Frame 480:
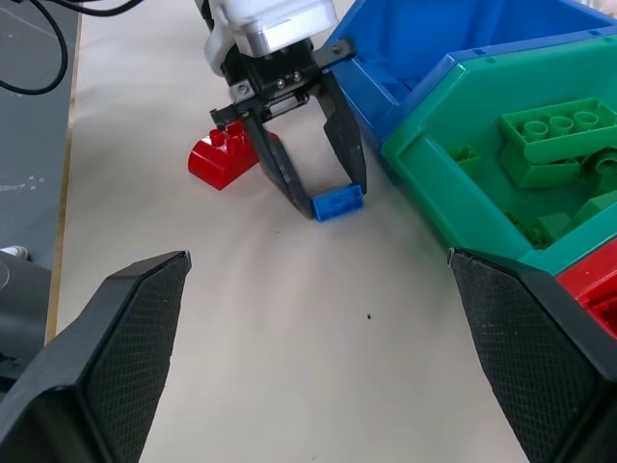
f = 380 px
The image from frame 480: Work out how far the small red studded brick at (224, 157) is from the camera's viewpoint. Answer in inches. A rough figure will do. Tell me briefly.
10 inches.
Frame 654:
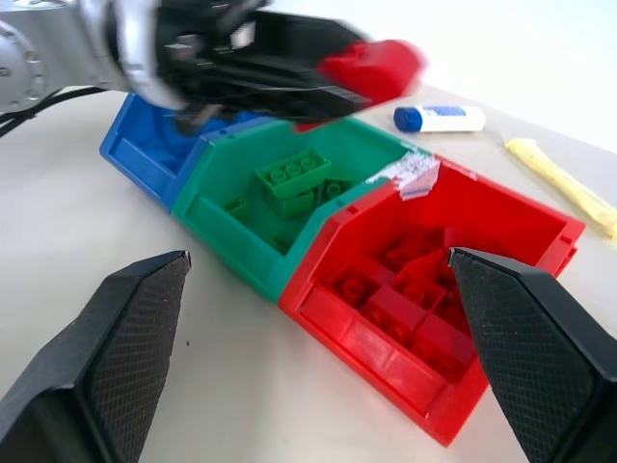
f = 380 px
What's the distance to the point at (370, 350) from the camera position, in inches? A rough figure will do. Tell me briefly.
Approximately 8 inches.
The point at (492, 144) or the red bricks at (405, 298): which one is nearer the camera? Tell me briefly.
The red bricks at (405, 298) are nearer the lens.
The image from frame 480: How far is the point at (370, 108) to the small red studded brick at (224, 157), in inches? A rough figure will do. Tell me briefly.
Around 4 inches.
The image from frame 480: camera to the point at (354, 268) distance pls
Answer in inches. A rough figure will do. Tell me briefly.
I'd estimate 8 inches.
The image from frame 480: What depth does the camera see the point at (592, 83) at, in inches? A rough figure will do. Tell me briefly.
The camera is 9 inches from the point at (592, 83).
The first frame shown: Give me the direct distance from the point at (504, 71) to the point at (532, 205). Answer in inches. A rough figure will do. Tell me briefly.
It comes to 3 inches.
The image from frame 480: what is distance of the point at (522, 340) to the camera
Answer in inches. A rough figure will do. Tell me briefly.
The depth is 3 inches.
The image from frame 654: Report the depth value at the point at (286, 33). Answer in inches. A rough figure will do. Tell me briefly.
Close to 8 inches.
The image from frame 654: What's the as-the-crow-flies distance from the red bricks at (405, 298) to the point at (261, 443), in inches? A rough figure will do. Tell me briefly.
Roughly 4 inches.
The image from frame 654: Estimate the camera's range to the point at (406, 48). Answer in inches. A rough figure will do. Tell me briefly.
I'd say 6 inches.
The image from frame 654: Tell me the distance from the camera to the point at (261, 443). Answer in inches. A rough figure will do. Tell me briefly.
It's 8 inches away.
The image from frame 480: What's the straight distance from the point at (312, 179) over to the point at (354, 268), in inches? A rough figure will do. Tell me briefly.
Somewhere around 3 inches.
